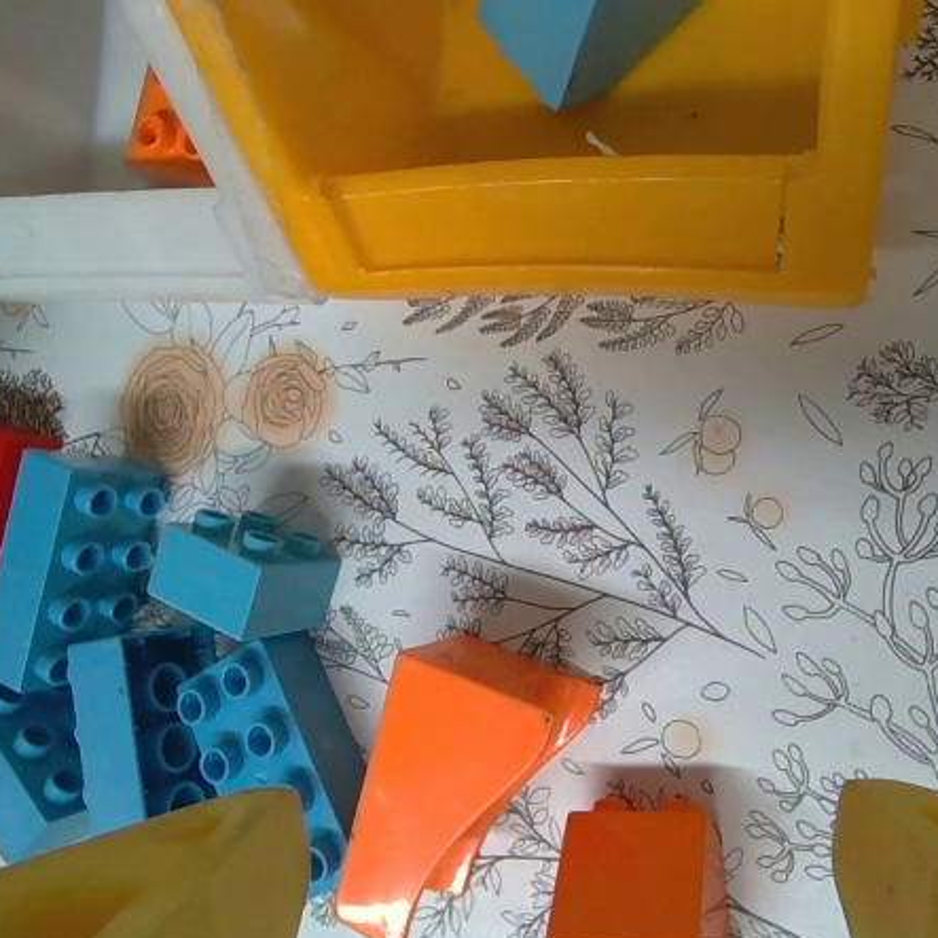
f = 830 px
Prompt: Suppose the orange-yellow bin at pixel (322, 79) gets nudged to the left in the picture; would it end up more centred?
Response: no

Prompt: Sweeping the long orange lego at pixel (477, 714) away from the blue brick at pixel (77, 555) means moving it which way in the image, left or right?
Response: right

Prompt: If the long orange lego at pixel (477, 714) shifted slightly right in the frame, would the horizontal distance between the long orange lego at pixel (477, 714) and the blue brick at pixel (77, 555) shrink?
Response: no

Prompt: Suppose a fan blew on the orange-yellow bin at pixel (322, 79) from the side that faces the centre of the picture. Which way would it get pushed, left or right?
Response: left

Prompt: Measuring in pixels up from the bottom edge of the photo, is the long orange lego at pixel (477, 714) at a greater height than the blue brick at pixel (77, 555)?
Response: no

